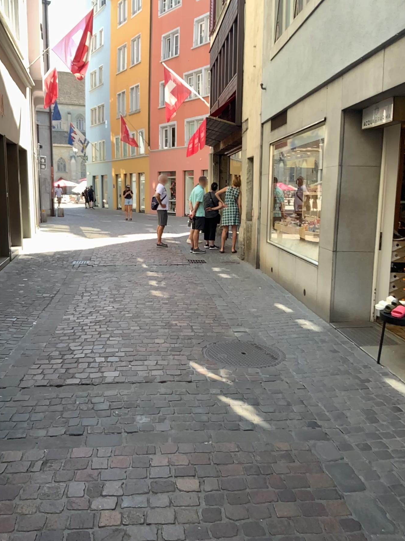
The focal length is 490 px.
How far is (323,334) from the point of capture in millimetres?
4878

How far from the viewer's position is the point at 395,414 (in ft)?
10.3

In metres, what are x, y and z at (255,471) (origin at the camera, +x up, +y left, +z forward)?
(-1.01, -0.27, 2.47)

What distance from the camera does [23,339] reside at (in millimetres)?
4543

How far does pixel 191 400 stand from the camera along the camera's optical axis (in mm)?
3304

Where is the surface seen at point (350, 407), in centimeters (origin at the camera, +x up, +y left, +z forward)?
(-91, -99, 325)

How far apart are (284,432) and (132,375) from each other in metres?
1.31

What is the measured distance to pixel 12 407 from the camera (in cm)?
317

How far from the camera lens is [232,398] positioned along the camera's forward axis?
11.0 feet

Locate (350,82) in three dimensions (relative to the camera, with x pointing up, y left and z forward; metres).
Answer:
(1.79, -1.41, 4.60)

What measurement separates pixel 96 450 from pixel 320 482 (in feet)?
3.87

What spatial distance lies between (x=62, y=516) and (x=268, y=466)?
3.38ft

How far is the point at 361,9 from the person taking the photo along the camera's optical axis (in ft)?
13.8

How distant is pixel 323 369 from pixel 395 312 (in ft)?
2.52

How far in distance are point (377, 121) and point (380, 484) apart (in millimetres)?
3217

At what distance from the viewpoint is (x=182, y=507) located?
85.2 inches

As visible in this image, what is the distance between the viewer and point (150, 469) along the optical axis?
2.46 meters

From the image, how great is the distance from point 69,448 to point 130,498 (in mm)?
588
